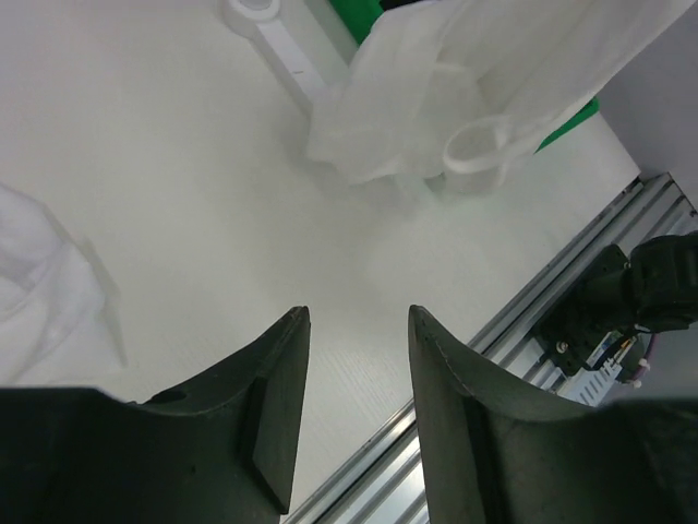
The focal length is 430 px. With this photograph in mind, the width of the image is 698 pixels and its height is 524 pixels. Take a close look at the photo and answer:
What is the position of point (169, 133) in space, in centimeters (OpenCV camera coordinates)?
(-16.9, -11.7, 38.6)

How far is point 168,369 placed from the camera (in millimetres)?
334

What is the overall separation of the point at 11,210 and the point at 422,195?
0.371m

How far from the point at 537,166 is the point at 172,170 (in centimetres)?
44.6

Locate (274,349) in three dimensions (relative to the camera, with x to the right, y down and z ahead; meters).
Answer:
(-0.019, 0.021, 0.102)

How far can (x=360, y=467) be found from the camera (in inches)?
14.63

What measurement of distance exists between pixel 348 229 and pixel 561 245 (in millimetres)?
291

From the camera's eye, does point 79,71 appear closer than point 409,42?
No

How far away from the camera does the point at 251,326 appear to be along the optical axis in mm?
367

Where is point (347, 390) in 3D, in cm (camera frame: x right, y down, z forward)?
(-0.7, 11.5, 38.5)

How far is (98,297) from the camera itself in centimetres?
30.9

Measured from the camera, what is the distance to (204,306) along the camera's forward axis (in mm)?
357

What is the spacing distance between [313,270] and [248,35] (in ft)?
0.844

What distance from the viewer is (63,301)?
0.294 meters

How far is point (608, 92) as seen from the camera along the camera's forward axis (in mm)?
662

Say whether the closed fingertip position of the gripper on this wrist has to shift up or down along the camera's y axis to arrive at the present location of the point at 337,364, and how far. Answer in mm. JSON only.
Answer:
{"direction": "down", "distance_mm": 73}

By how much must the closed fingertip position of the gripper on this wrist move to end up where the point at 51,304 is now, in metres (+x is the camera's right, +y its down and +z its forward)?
(-0.204, 0.009, 0.134)

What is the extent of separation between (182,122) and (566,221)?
0.472 meters

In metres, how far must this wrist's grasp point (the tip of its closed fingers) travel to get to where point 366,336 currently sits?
0.261

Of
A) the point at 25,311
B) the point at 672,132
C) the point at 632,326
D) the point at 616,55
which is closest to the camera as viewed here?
the point at 616,55

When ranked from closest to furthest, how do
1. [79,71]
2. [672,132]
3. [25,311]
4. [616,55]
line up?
[616,55] → [25,311] → [79,71] → [672,132]

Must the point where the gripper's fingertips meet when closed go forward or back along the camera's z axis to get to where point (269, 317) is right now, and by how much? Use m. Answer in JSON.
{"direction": "forward", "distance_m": 0.226}

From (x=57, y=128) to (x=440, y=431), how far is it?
0.400m

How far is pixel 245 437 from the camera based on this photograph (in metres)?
0.072

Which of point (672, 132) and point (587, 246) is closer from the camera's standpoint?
point (587, 246)

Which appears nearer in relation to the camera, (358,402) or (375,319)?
(358,402)

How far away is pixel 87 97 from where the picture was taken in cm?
36.7
